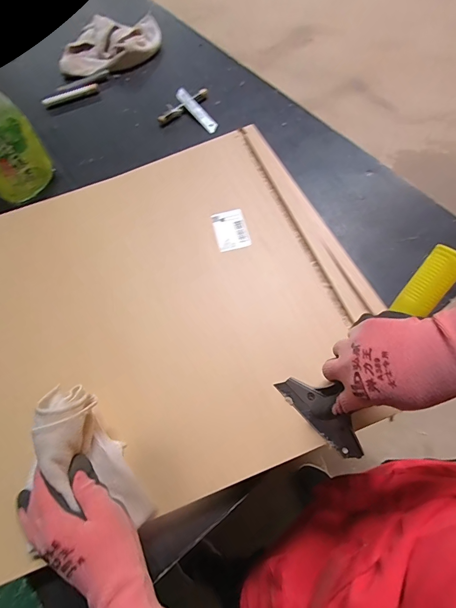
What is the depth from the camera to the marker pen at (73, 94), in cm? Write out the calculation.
Edges: (42, 104), (99, 87)
True size across the view ~ 10.8 cm
Size in the image = sqrt((99 - 42)**2 + (104 - 87)**2) = 59 px
Focal length ~ 350 px
Depth = focal length * true size / size in the image = 350 * 10.8 / 59 = 64.1 cm
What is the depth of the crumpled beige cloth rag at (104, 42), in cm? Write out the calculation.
Edges: (59, 59), (161, 42)
True size across the view ~ 19.8 cm
Size in the image = sqrt((161 - 59)**2 + (59 - 42)**2) = 103 px
Depth = focal length * true size / size in the image = 350 * 19.8 / 103 = 67.3 cm
